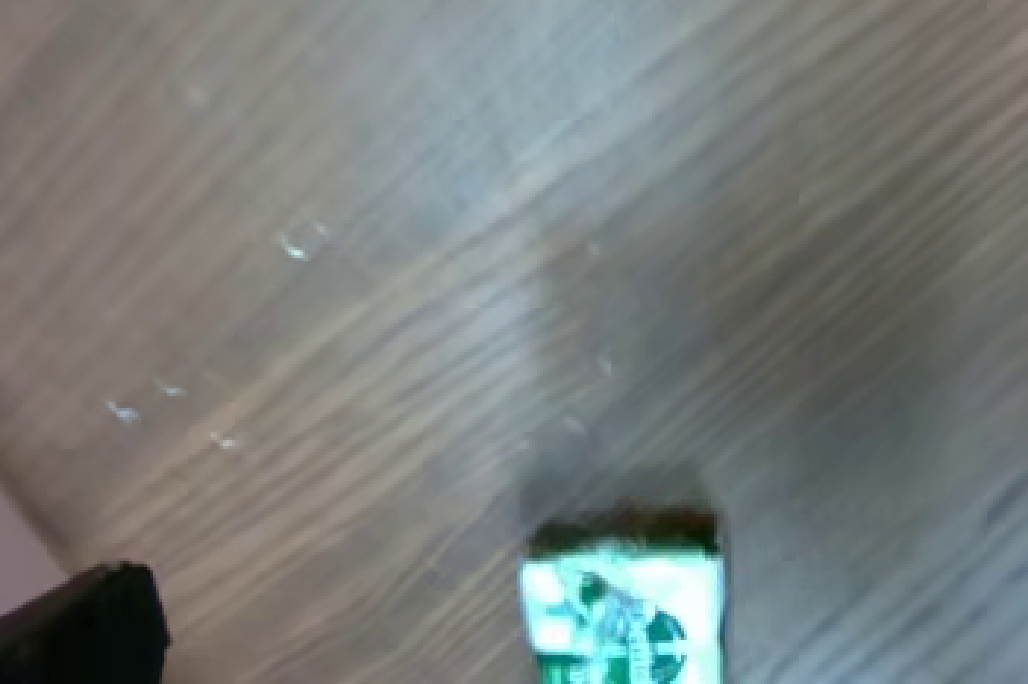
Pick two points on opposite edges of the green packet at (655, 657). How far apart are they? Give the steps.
True size ≈ 5.1 cm
Endpoints: (539, 663), (721, 655)
Size in pixels = √((721 − 539)² + (663 − 655)²) = 182 px
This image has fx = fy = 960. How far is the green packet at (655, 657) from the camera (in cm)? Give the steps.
Distance from the camera = focal length × true size ÷ size in pixels = 960 × 5.1 ÷ 182 = 26.9 cm
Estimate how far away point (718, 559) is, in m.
0.262
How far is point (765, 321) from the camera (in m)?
0.278
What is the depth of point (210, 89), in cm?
28.3
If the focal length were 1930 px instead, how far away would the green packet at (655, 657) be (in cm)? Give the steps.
Distance from the camera = focal length × true size ÷ size in pixels = 1930 × 5.1 ÷ 182 = 54.1 cm
